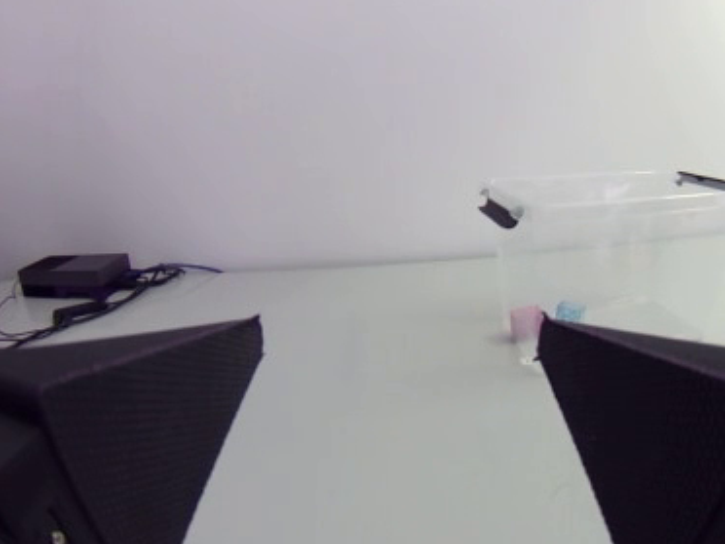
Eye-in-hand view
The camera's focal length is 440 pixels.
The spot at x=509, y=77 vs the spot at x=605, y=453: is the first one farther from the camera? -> yes
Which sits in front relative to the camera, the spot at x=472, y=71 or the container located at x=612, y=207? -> The container located at x=612, y=207 sits closer.
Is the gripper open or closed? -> Wide open
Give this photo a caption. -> Gripper facing a clear bin on a white table
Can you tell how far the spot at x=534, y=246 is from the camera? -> Its depth is about 37.5 centimetres.
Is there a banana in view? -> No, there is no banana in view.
